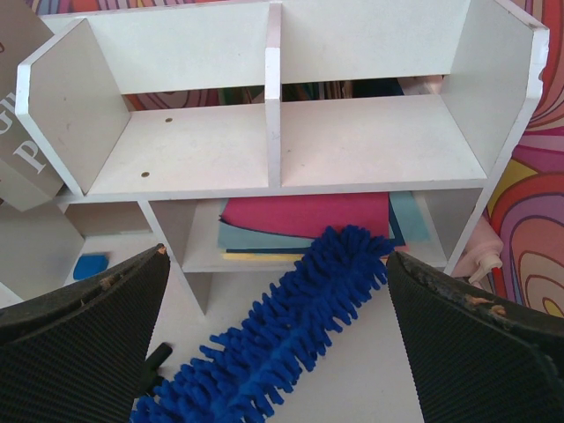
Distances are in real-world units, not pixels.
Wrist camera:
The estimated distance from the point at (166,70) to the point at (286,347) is 31.0 cm.
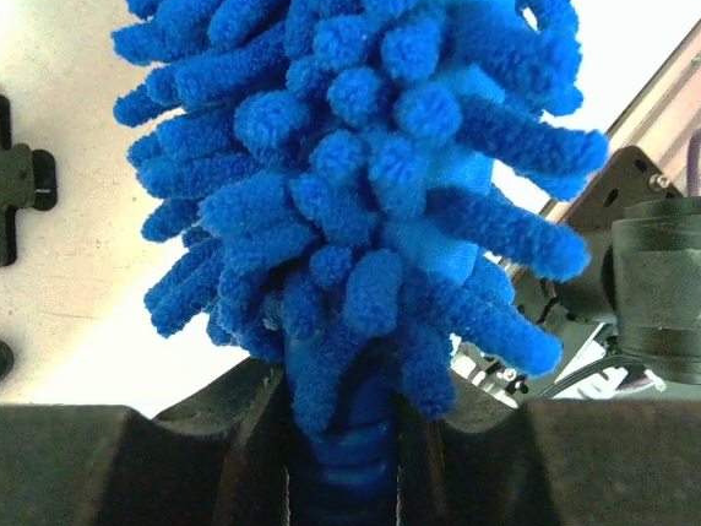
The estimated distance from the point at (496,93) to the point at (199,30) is 5.7 cm.
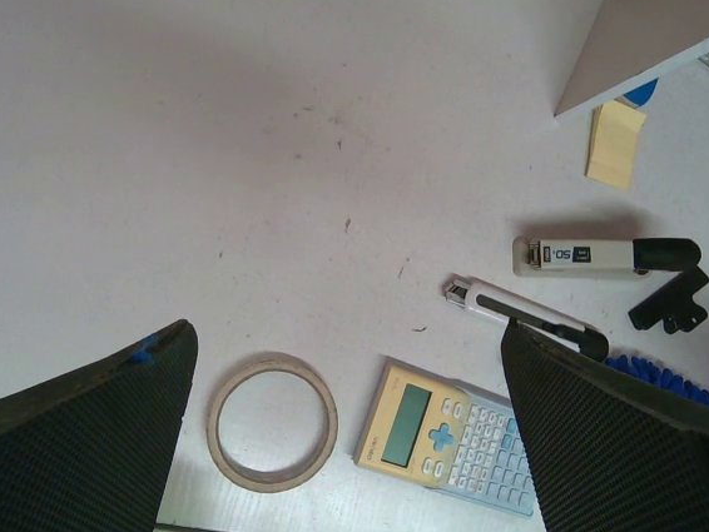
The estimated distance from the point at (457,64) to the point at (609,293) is 24.9 cm.
